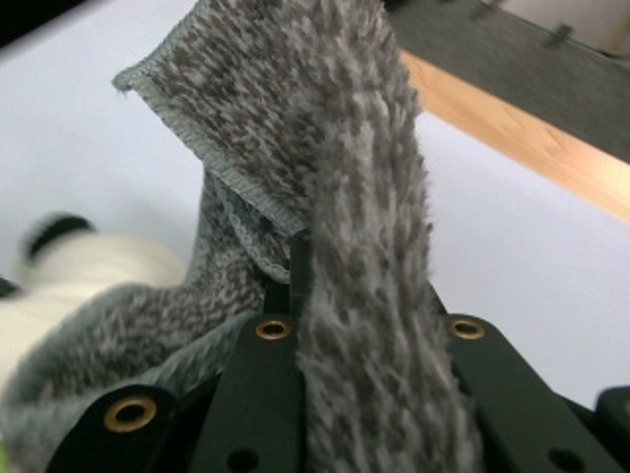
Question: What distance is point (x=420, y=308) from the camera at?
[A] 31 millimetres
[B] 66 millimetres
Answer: [B]

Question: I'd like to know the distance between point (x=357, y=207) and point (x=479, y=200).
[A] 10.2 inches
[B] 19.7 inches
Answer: [A]

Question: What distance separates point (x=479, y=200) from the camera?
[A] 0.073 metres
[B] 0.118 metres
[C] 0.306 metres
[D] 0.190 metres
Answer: [C]

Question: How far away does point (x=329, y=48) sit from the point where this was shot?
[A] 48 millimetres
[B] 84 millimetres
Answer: [B]

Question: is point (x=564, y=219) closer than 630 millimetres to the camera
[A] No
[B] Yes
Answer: [B]

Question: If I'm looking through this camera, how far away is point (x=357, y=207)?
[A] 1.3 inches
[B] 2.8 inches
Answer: [B]

